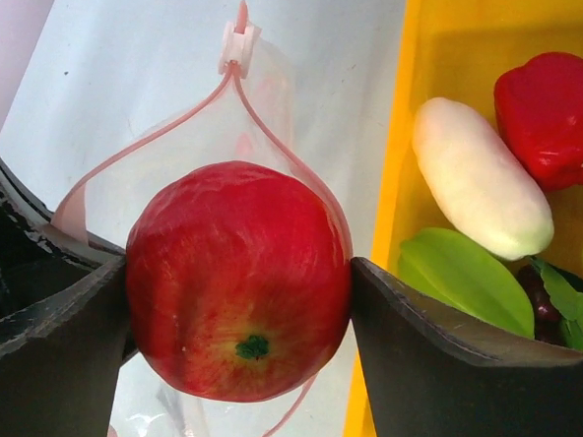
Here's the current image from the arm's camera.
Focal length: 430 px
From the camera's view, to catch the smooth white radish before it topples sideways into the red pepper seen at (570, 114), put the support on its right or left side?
right

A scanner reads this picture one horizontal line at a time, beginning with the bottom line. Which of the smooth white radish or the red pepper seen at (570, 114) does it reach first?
the smooth white radish

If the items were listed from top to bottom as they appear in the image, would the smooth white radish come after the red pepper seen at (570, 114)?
yes

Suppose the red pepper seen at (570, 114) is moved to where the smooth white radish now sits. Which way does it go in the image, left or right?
left

